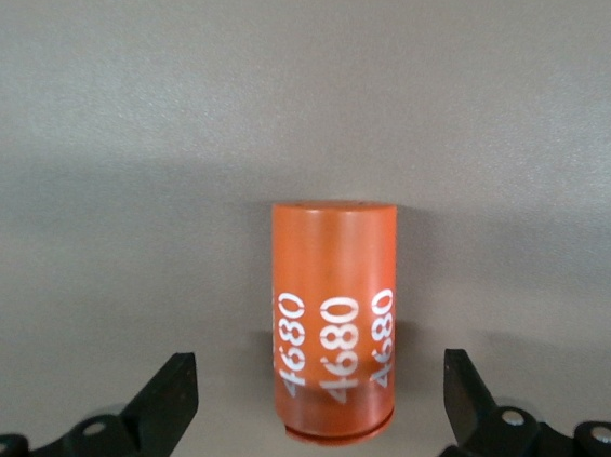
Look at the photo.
Operator: If I wanted my jaws lined up with the orange cylinder at 335,246, how far would I slide sideways?
Robot: Right: 6 mm.
Operator: How far is the orange cylinder at 335,246 from where the picture was taken?
Robot: Approximately 139 mm.
